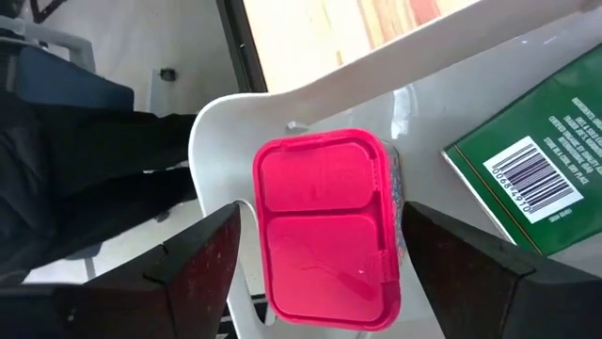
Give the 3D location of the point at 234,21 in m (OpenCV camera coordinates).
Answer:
(-0.044, -0.103, 0.213)

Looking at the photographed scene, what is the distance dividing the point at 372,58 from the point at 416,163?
6.8cm

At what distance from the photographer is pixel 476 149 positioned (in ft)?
0.413

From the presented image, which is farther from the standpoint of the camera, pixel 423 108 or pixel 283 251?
pixel 423 108

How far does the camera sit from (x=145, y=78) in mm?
1357

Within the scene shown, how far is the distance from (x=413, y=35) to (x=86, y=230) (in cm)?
74.3

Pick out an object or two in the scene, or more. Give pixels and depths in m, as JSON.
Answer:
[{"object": "pink container", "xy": [324, 226], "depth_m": 0.102}, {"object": "green packet", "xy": [536, 152], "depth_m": 0.117}, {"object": "white bin", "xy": [310, 86], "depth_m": 0.134}]

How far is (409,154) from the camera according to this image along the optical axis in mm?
168

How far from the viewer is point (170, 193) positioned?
839 mm

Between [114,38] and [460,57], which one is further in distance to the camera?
[114,38]

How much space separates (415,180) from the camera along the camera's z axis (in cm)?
16.8

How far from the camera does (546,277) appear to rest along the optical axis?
0.057 metres

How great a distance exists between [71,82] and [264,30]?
78.3cm

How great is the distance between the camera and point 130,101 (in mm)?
806

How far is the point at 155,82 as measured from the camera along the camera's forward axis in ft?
4.256

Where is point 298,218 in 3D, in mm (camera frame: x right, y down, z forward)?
(0, 17, 106)

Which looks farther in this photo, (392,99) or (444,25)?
(392,99)
